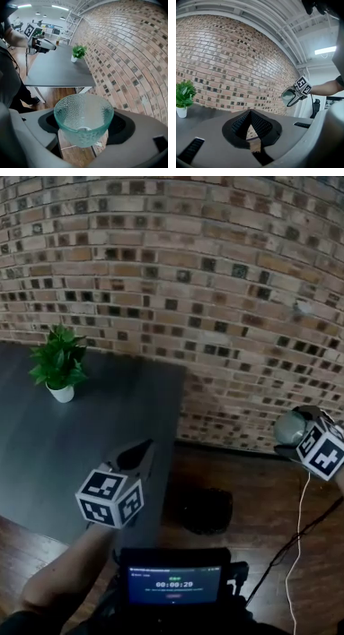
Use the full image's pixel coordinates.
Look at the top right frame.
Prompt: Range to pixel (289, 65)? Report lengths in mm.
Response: Seen from the camera, pixel (289, 65) lies at a depth of 1534 mm.

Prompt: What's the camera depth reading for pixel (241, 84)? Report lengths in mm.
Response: From the lens, pixel (241, 84) is about 614 mm away.

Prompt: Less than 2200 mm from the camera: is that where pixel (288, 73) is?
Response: yes

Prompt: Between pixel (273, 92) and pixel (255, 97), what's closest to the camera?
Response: Of pixel (273, 92) and pixel (255, 97), the lower depth value goes to pixel (255, 97).

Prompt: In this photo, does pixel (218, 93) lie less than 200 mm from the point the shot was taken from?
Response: no

